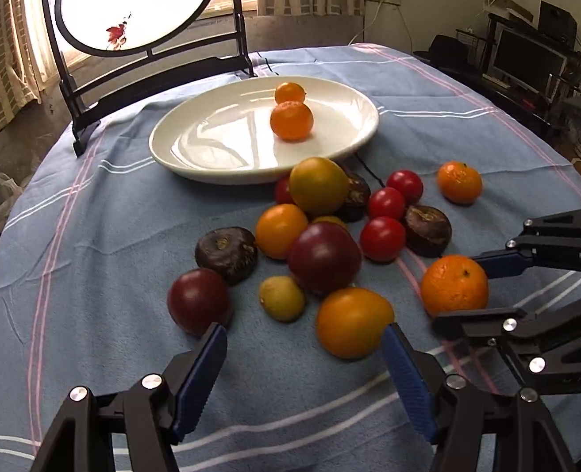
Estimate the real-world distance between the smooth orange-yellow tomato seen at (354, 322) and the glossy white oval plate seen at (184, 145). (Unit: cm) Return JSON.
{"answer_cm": 26.9}
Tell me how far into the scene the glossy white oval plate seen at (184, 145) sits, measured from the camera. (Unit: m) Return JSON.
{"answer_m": 0.287}
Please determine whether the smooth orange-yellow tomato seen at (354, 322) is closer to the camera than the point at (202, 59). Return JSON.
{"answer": true}
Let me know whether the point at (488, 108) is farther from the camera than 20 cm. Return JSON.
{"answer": true}
